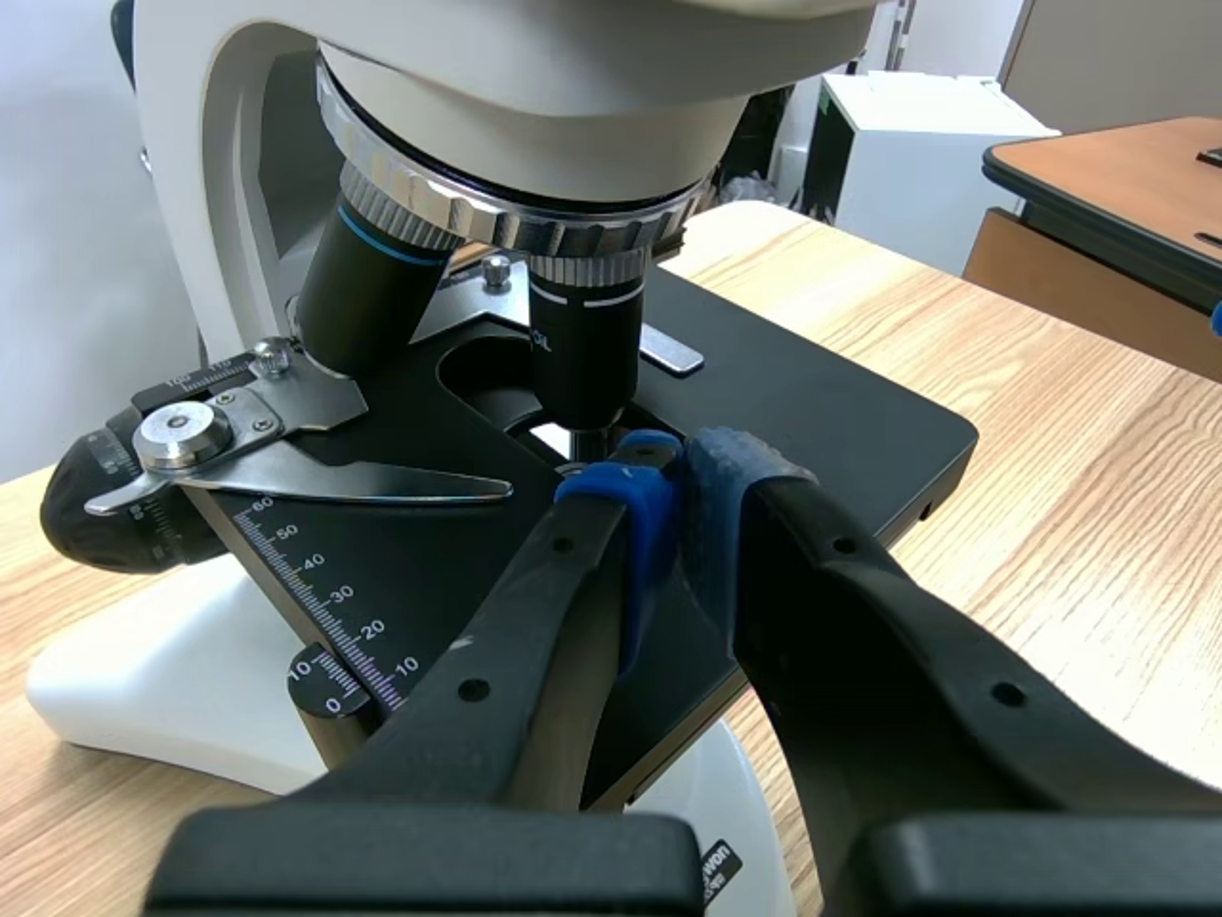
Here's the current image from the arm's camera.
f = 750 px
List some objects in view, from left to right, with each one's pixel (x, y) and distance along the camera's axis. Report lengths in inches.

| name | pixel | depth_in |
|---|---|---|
| white microscope | [631, 90] | 3.6 |
| white cabinet | [896, 159] | 63.3 |
| brown desk | [1083, 528] | 16.1 |
| brown desk | [1117, 235] | 29.8 |

